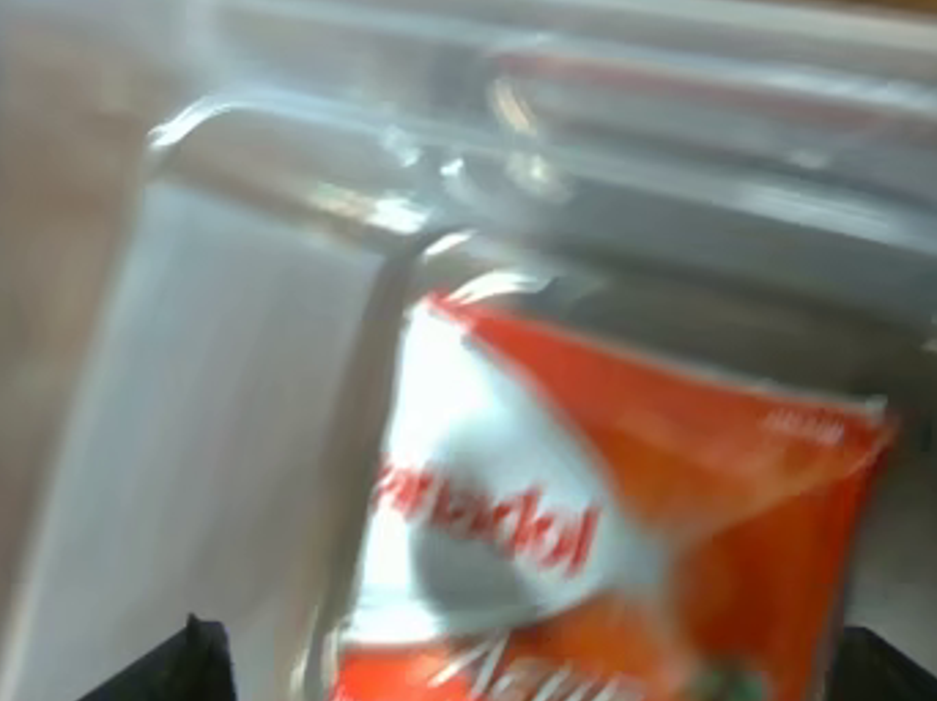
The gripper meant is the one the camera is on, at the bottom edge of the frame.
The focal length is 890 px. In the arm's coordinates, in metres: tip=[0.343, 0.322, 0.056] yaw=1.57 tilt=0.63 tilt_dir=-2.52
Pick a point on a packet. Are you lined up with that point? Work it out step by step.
Packet: at (620, 494)
Going straight down, the gripper lands at: (593, 654)
Offset right in the image ≈ 0.003 m
Offset up in the image ≈ 0.020 m
Image right, in the arm's axes = (cos(yaw), sin(yaw)) = (cos(1.57), sin(1.57)) = (0.001, 1.000)
Image up, in the arm's axes = (-sin(yaw), cos(yaw)) = (-1.000, 0.001)
Move = offset right * image right + offset up * image up = 0.003 * (0.001, 1.000) + 0.020 * (-1.000, 0.001) = (-0.020, 0.003) m
Goal = tip + move = (0.343, 0.322) + (-0.020, 0.003) = (0.323, 0.325) m
Distance to move = sqrt((-0.020)^2 + 0.003^2) = 0.02022 m
Lined up (within 0.02 m)? 0.02022 >= 0.02, so no
